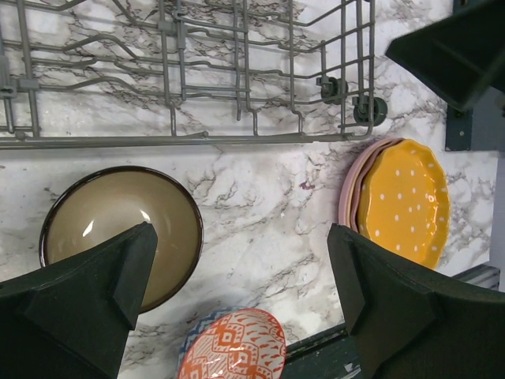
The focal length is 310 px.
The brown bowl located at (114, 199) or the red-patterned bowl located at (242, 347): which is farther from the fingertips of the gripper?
red-patterned bowl

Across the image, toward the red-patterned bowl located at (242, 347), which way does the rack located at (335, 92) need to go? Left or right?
left

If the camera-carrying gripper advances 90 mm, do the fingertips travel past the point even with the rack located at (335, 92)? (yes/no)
no

